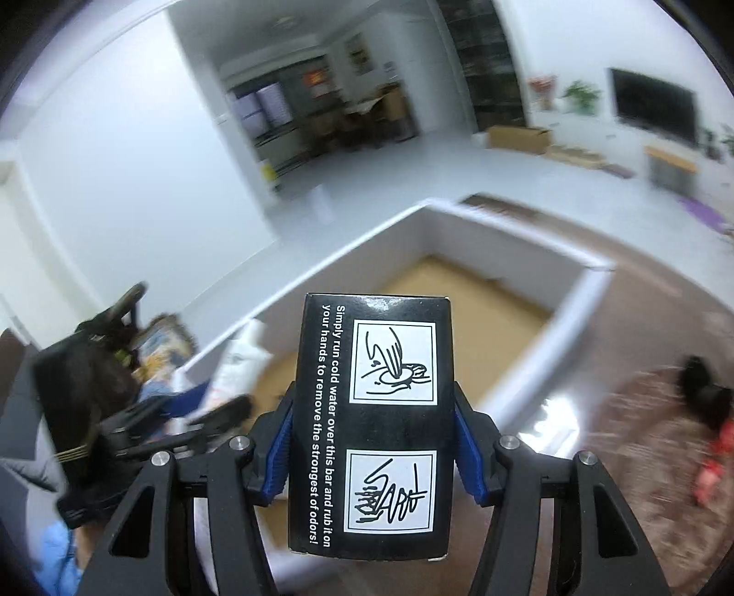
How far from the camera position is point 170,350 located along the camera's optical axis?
0.788 meters

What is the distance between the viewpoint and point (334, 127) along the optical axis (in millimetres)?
3574

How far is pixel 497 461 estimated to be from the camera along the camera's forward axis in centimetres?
7.2

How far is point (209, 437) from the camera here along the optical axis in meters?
0.183

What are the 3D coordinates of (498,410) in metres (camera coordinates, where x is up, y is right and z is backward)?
(-0.065, 0.088, -0.174)

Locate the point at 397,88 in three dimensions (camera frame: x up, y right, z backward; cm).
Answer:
(304.7, 34.2, -289.9)

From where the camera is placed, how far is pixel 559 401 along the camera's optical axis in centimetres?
23.9

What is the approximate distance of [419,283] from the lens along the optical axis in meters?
0.422

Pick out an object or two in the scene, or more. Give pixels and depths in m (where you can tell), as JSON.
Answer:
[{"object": "black carton", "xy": [372, 427], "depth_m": 0.095}, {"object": "sunscreen bottle", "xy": [239, 367]}, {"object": "red packet", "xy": [711, 463]}]

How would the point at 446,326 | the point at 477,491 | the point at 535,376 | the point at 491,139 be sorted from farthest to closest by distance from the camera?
the point at 491,139, the point at 535,376, the point at 446,326, the point at 477,491

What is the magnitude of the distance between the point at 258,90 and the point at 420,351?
15.134 feet

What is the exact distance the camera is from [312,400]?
0.328 ft

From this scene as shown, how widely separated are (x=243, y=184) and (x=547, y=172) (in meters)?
2.489

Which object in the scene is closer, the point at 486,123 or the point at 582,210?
the point at 582,210

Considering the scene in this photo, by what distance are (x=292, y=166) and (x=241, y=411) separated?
14.595 feet

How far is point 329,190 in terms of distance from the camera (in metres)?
2.790

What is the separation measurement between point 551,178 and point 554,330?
220.0 cm

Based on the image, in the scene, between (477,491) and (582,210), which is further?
(582,210)
